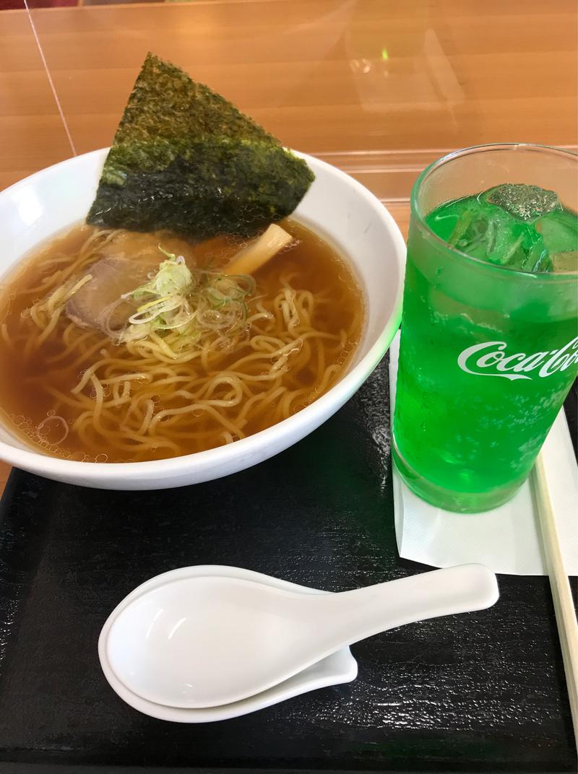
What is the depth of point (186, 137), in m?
0.379
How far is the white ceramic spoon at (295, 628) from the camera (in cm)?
22.7
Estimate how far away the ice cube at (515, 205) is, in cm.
24.4
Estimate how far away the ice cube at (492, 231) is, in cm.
22.9
